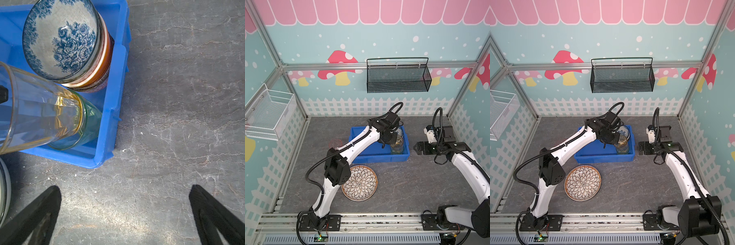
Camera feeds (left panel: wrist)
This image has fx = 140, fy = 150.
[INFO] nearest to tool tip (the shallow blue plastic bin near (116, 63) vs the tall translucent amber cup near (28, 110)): tall translucent amber cup
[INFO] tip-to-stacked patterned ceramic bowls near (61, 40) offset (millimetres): 103 to the left, 91 up, 200 forward
